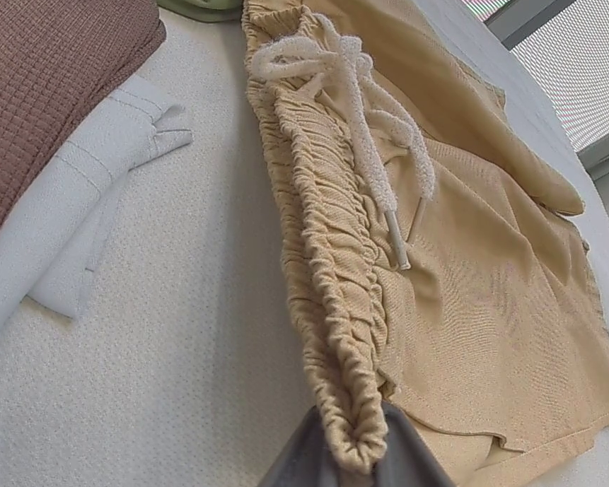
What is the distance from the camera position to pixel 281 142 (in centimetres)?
11.8

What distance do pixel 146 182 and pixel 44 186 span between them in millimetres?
36

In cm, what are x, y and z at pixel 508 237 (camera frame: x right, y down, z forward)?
(14.2, -0.2, 23.1)

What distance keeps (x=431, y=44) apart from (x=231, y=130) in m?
0.128

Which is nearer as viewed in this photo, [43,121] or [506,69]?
[43,121]

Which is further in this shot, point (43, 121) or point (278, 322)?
point (278, 322)

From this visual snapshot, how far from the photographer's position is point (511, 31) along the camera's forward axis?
1122mm

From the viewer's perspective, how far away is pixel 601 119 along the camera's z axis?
1.432m

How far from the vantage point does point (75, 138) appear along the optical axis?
94mm

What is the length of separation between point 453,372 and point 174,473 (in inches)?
4.80

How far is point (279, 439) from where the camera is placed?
10.7 centimetres

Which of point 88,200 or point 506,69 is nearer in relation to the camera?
point 88,200

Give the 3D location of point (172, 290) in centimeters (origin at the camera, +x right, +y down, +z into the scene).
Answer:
(-4.0, 1.5, 11.0)

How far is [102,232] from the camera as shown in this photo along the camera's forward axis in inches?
3.94

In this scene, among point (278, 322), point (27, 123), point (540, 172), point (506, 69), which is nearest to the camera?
point (27, 123)

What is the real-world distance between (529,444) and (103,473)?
0.201 meters

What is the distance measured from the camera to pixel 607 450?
0.242 meters

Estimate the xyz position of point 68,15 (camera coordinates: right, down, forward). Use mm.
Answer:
(-78, -71, 95)

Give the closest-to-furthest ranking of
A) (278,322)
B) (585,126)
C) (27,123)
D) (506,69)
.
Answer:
1. (27,123)
2. (278,322)
3. (506,69)
4. (585,126)

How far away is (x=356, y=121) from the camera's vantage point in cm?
12.5

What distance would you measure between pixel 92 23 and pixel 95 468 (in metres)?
0.132

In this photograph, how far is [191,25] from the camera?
0.161 meters

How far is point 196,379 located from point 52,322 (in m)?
0.042
